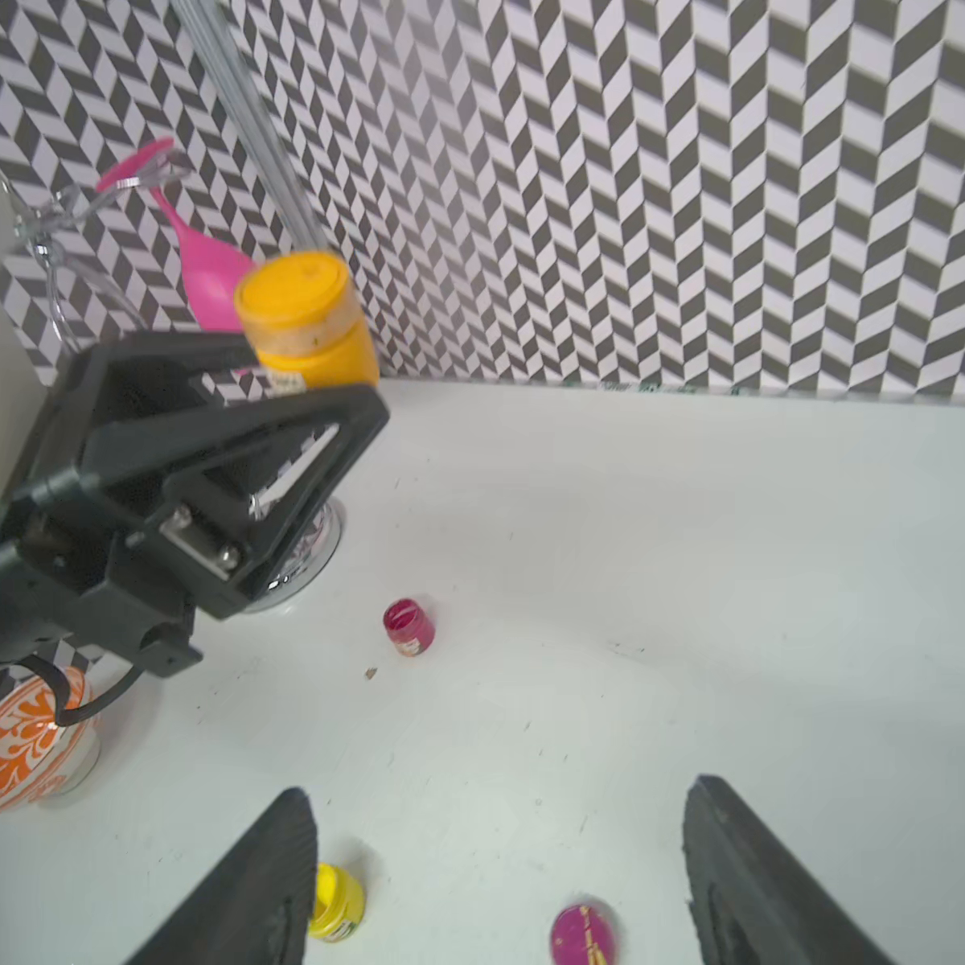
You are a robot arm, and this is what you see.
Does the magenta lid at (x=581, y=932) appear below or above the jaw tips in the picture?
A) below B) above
A)
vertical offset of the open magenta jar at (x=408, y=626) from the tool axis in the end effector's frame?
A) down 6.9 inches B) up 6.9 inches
A)
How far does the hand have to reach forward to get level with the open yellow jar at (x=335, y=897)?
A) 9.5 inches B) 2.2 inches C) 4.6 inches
C)
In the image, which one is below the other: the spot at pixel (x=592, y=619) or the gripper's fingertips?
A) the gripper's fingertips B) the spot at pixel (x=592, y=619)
A)
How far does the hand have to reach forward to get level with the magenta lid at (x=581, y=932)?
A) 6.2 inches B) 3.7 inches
B)
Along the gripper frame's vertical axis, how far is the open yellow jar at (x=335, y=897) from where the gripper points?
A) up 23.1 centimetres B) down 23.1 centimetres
B)
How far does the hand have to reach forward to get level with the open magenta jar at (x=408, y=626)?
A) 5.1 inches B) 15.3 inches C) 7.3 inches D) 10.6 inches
D)
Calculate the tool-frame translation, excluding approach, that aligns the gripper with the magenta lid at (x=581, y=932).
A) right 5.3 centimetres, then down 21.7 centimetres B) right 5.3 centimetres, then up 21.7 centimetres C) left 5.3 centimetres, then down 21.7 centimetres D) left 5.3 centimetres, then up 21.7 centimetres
A)
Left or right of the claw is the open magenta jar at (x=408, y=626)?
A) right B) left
B)
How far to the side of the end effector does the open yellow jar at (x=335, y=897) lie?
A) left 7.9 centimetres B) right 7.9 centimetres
A)
